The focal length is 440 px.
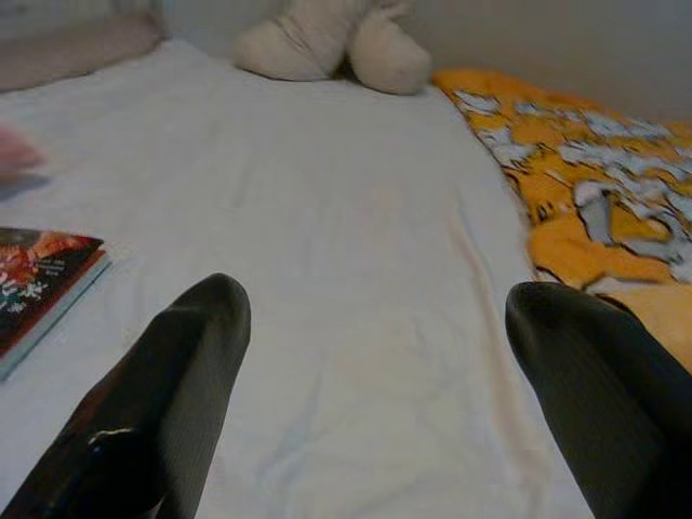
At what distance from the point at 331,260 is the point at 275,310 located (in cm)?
9.5

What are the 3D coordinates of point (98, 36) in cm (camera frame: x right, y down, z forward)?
(-52.0, -46.4, 92.3)

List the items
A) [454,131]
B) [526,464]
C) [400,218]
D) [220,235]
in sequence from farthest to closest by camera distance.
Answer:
[454,131], [400,218], [220,235], [526,464]

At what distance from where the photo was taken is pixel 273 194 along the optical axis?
53.7 centimetres

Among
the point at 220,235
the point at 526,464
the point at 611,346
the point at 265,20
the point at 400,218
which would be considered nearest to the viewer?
the point at 611,346

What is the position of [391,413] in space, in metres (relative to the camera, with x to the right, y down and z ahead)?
(0.032, 0.108, 0.301)

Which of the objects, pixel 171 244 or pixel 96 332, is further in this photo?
pixel 171 244

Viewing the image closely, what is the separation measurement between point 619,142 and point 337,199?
0.735 metres

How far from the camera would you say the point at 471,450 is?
0.939 ft

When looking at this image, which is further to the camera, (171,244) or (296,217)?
(296,217)

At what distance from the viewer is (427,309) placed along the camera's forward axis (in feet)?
1.290

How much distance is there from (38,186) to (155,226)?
0.148 meters

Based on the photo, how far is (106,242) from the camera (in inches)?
16.06

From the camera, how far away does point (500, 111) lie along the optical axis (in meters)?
0.981

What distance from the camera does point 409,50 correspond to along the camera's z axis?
998 mm

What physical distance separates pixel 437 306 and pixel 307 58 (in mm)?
790

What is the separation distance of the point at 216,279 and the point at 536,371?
0.071 metres

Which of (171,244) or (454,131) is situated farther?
(454,131)

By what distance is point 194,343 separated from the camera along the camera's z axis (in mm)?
69

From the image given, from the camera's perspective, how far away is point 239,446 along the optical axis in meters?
0.268

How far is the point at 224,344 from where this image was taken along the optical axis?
0.085 metres

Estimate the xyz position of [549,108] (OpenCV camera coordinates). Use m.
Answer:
(0.507, -0.366, 1.085)

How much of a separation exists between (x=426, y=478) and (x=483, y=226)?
33.9 cm
